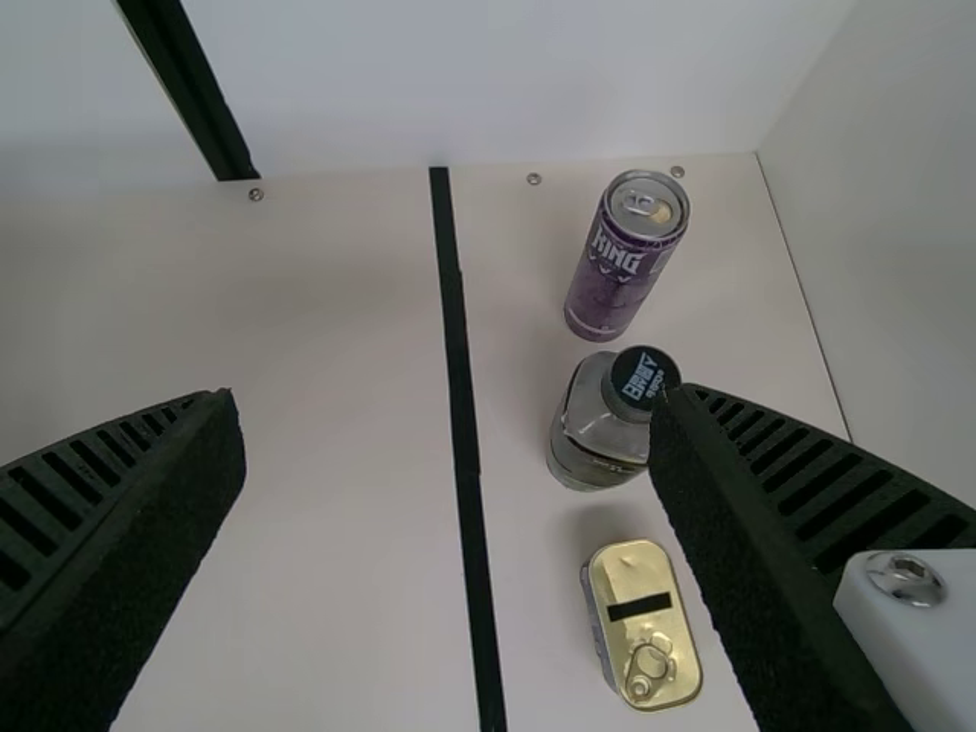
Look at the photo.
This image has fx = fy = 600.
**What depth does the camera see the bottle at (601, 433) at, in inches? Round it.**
approx. 13 in

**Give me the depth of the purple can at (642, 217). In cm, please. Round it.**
approx. 37 cm

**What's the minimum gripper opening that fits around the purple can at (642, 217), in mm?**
approx. 51 mm

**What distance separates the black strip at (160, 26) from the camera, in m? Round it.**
approx. 0.40 m

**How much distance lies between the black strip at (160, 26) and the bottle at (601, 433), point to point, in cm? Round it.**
approx. 40 cm

